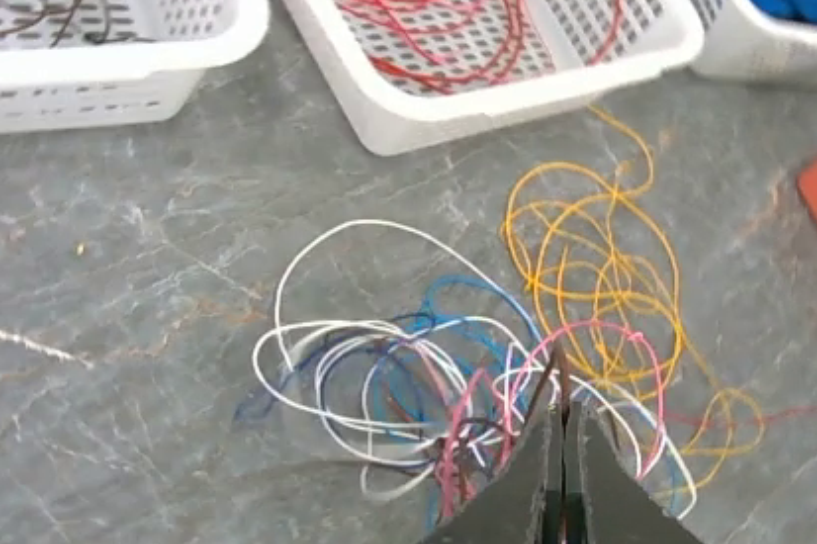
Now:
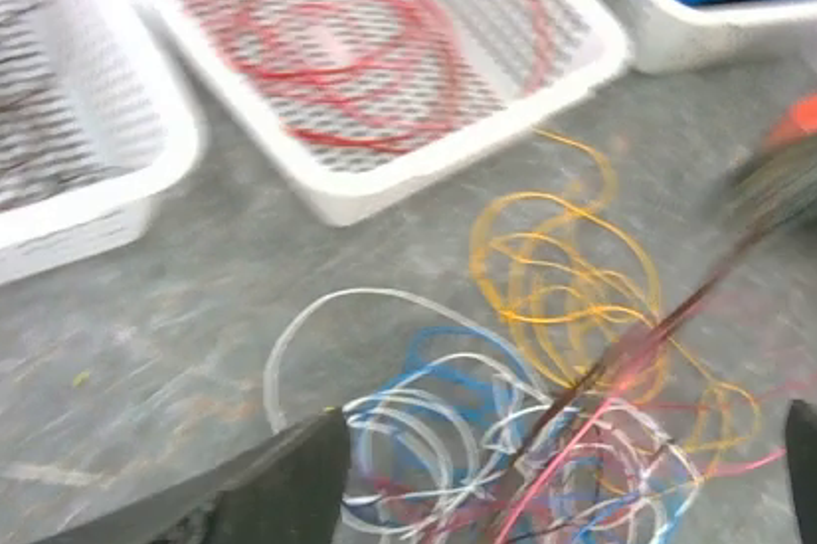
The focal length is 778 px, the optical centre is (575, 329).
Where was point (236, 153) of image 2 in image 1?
[286, 56]
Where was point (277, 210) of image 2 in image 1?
[318, 124]
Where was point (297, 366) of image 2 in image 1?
[310, 286]
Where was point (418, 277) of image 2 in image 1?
[447, 225]
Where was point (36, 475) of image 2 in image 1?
[17, 338]
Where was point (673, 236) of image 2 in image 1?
[703, 240]
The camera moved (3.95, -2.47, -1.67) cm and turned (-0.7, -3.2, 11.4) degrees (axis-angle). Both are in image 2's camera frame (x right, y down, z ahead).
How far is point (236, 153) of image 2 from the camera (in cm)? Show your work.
Same point in image 1: (286, 56)
Lens distortion: small
Without the rotation = (286, 56) rotated by (0.7, 3.2, -11.4) degrees = (285, 108)
Parallax in x = 285 - 236 = 49 px
Pixels from centre = 285 - 575 = -290 px
Depth = (focal length · move right - pixels from centre · move ahead) / parallax = (778 · 3.95 - (-290) · (-1.67)) / 49 = (3073.1 - 484.3) / 49 = 2588.8 / 49 = 52.8 cm
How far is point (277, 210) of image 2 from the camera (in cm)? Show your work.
Same point in image 1: (318, 124)
Lens distortion: small
Without the rotation = (318, 124) rotated by (0.7, 3.2, -11.4) degrees = (329, 167)
Parallax in x = 329 - 277 = 52 px
Pixels from centre = 329 - 575 = -246 px
Depth = (focal length · move right - pixels from centre · move ahead) / parallax = (778 · 3.95 - (-246) · (-1.67)) / 52 = (3073.1 - 410.82) / 52 = 2662.28 / 52 = 51.2 cm
